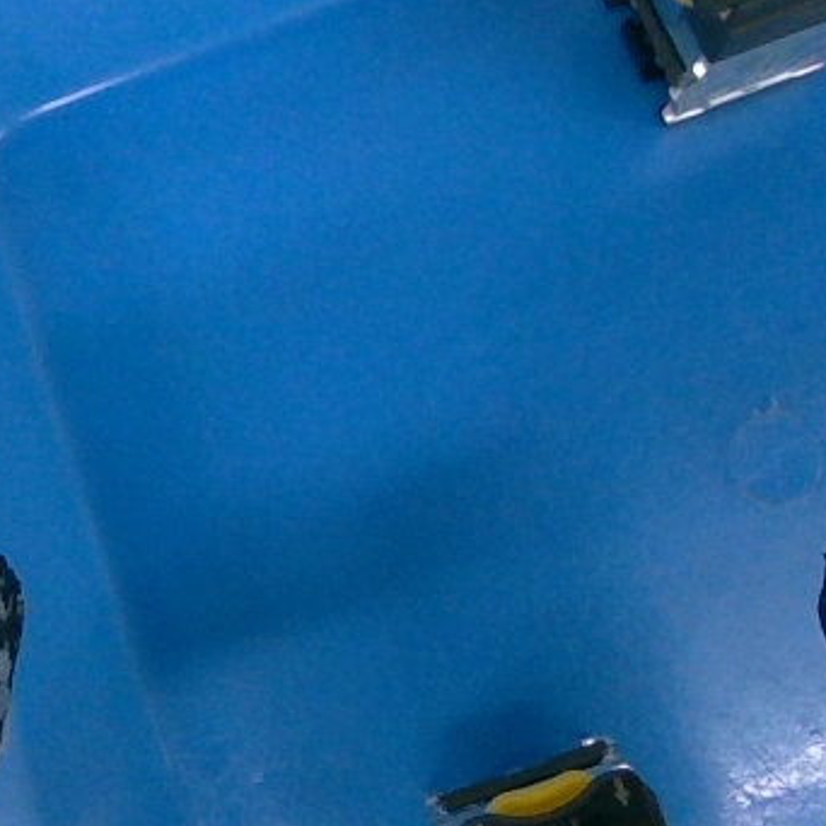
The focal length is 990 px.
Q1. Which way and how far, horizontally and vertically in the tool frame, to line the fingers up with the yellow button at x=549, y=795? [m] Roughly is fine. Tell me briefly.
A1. Shift 0.02 m right and 0.05 m down.

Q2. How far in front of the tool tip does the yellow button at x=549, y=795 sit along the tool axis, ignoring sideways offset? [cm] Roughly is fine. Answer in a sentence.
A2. Moving straight along its axis, the tool tip reaches the level of the yellow button at x=549, y=795 after 1 cm.

